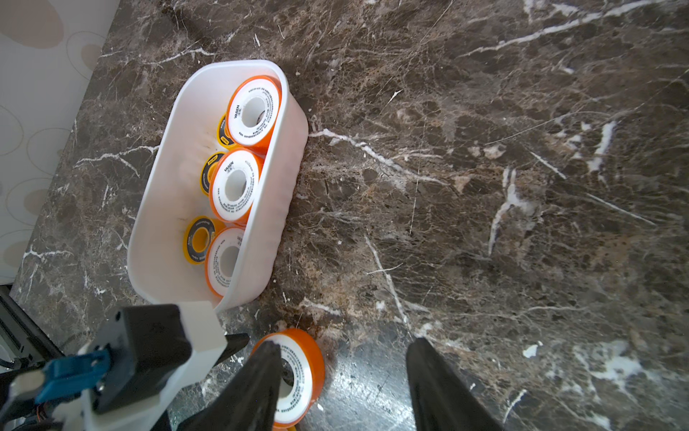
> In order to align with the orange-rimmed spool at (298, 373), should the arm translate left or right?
Left
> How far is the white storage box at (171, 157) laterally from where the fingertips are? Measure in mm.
Left by 206 millimeters
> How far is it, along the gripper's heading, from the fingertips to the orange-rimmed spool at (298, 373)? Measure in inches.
2.7 inches
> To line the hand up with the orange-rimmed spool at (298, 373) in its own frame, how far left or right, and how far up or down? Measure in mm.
Left by 41 millimeters / down by 125 millimeters
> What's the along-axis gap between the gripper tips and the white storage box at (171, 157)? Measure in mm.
219 millimeters
